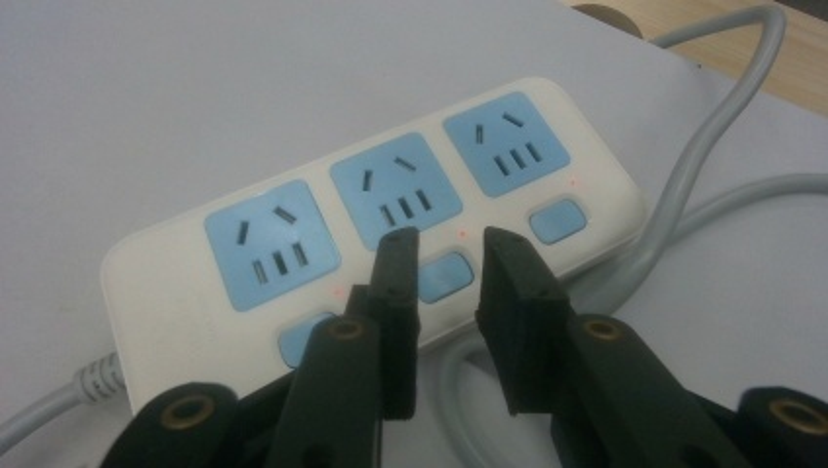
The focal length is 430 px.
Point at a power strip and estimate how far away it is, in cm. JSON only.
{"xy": [225, 279], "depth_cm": 12.5}
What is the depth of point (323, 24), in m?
0.202
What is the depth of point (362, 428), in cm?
5.2
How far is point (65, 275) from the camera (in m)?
0.154
